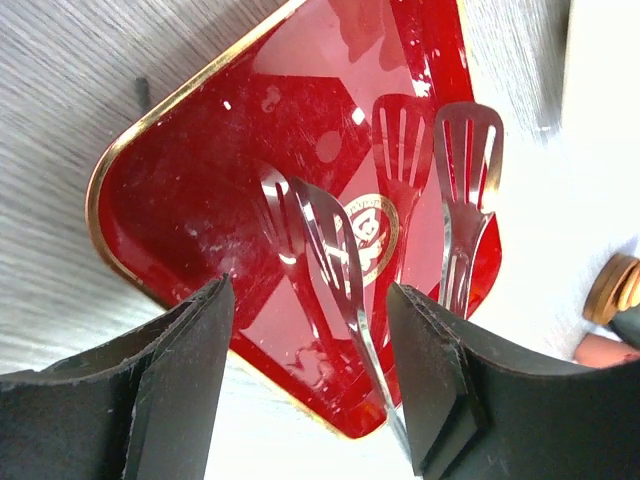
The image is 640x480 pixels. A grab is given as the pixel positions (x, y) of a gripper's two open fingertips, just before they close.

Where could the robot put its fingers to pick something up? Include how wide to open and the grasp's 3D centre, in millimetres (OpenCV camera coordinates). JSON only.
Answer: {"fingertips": [[239, 394], [280, 350]], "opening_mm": 28, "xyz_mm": [-30, 64, 193]}

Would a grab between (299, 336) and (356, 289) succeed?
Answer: Yes

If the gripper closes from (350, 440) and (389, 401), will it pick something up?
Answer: No

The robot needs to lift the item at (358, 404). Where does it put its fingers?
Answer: [[307, 356], [371, 322]]

